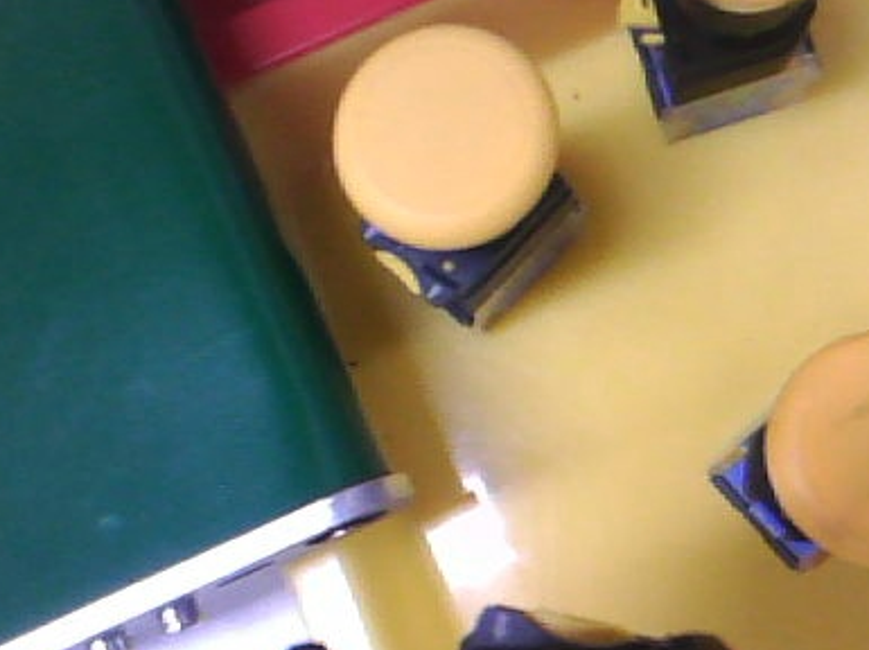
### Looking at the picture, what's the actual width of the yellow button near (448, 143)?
approximately 38 mm

